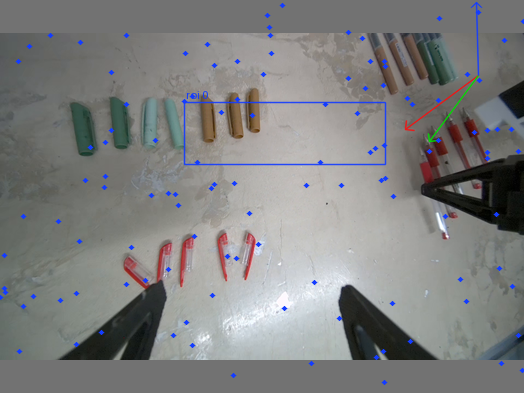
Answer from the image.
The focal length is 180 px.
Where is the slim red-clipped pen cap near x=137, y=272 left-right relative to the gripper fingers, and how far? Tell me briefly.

Best guess: 5.0 inches to the left.

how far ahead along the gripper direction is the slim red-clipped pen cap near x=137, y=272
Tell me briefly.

Around 3.4 inches forward.

